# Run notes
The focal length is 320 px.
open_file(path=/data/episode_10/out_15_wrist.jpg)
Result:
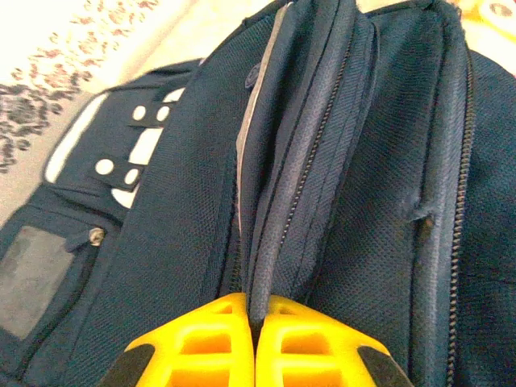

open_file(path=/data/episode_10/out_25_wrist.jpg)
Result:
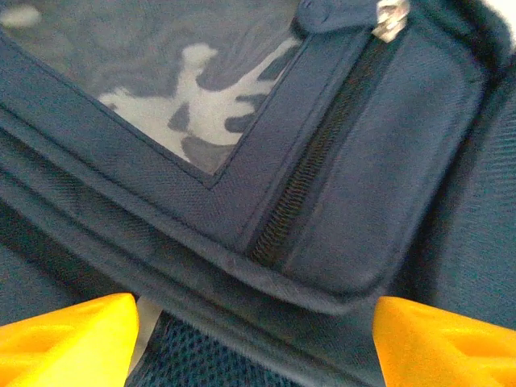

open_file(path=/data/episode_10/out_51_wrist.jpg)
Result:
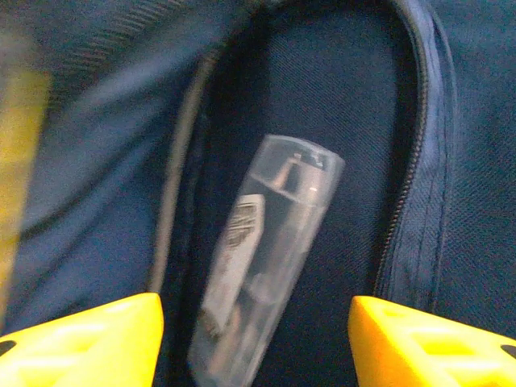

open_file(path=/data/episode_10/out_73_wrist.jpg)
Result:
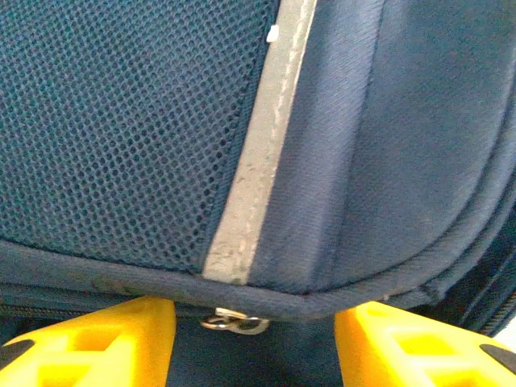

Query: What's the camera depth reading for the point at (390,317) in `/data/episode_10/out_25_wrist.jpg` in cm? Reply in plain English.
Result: Around 8.3cm.
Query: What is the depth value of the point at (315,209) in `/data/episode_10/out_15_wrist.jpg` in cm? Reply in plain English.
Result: I'd say 9.0cm.
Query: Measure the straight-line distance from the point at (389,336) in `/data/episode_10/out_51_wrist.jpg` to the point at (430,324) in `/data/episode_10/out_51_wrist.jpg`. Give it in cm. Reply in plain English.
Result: 1.2cm or so.
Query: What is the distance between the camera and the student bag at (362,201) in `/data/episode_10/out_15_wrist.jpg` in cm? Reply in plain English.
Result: 9.1cm from the camera.
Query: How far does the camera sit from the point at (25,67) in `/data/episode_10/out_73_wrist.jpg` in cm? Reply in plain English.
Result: Roughly 9.1cm from the viewpoint.
